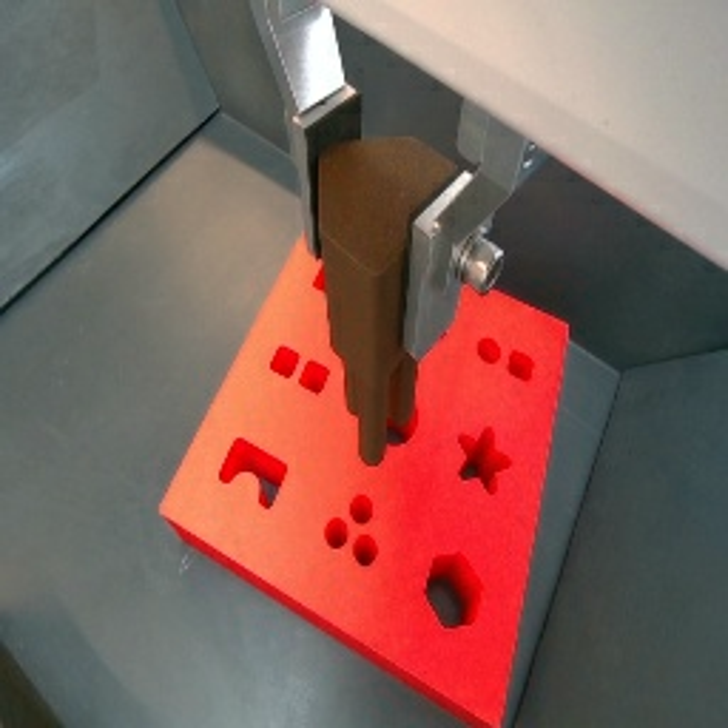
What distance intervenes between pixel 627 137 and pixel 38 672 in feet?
1.266

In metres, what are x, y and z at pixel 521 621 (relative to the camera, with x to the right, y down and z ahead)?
(0.118, 0.137, 0.313)

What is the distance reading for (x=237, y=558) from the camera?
27.8 centimetres

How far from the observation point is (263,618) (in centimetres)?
31.1

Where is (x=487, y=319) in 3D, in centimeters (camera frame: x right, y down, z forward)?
(10.6, -2.6, 35.6)

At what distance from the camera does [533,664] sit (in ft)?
0.990

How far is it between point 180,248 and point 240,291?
77mm

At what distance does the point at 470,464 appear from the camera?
34.5 cm

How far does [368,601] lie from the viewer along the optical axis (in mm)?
270

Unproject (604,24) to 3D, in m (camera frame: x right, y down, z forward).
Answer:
(0.034, -0.035, 0.060)

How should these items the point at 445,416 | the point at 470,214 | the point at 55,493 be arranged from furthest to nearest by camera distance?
the point at 55,493 > the point at 445,416 > the point at 470,214

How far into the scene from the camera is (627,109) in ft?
0.202

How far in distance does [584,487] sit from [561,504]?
0.079 ft

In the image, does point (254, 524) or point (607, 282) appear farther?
point (607, 282)

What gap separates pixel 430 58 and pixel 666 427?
1.128 ft

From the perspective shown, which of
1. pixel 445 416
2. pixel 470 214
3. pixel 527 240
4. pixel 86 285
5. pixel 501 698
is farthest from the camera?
pixel 86 285

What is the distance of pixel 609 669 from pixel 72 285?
0.495 m

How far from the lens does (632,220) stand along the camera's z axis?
1.074 feet

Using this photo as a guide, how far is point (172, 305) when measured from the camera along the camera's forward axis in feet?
1.367

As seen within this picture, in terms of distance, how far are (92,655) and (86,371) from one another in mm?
178

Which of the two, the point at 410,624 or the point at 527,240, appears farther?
the point at 527,240

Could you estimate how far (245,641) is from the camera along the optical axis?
1.001ft
